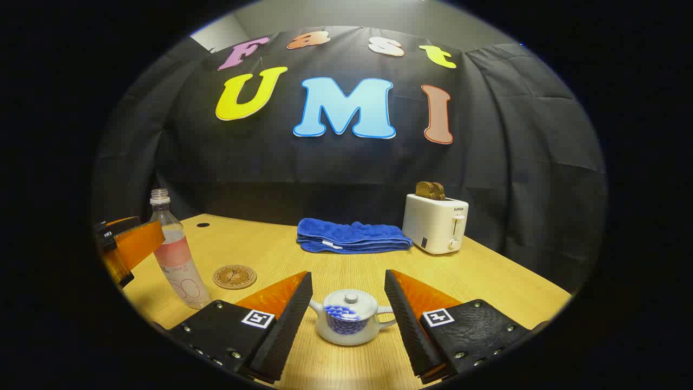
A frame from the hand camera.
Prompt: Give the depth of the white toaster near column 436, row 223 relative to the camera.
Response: 16.0 inches

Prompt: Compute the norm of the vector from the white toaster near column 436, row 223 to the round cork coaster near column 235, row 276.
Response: 19.1 inches

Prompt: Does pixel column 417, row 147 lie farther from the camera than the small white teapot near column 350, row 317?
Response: yes

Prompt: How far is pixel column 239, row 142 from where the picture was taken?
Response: 22.7 inches

